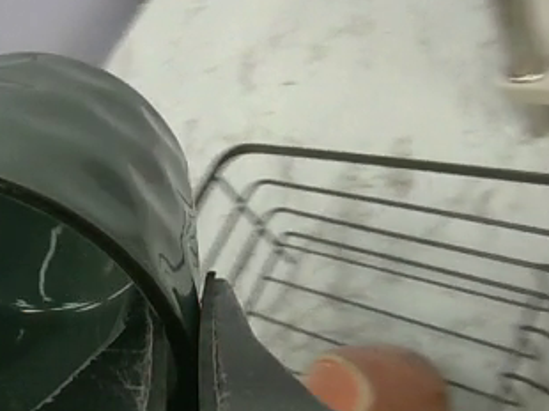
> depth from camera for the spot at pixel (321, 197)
The depth is 591 millimeters.
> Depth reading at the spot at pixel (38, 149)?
Roughly 118 millimeters from the viewpoint.
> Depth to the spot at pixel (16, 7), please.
The depth is 802 millimeters.
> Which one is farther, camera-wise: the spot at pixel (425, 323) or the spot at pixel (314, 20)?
Probably the spot at pixel (314, 20).
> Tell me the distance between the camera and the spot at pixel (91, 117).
About 141 millimeters from the camera.
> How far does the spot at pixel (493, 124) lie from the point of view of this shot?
557 millimeters or so.
